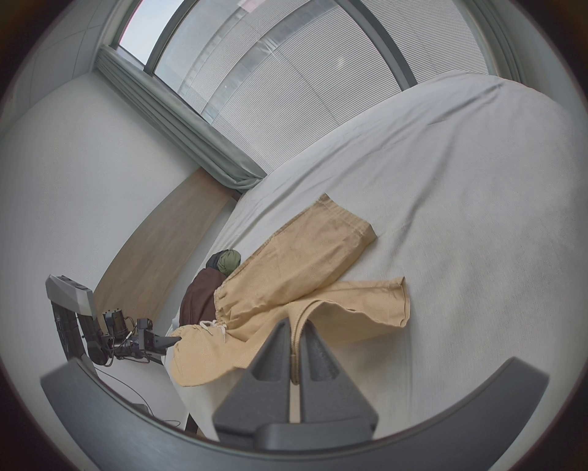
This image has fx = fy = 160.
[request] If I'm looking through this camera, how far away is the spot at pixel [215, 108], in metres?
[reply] approx. 1.010 metres
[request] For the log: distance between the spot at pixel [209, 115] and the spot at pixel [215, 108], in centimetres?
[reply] approx. 8.8 centimetres
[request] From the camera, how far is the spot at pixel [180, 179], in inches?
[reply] approx. 42.8 inches
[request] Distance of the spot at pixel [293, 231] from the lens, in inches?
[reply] approx. 17.0 inches
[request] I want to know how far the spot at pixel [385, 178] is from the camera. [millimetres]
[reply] approx. 315 millimetres
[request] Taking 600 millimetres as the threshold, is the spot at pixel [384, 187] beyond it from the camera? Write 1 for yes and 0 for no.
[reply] 0
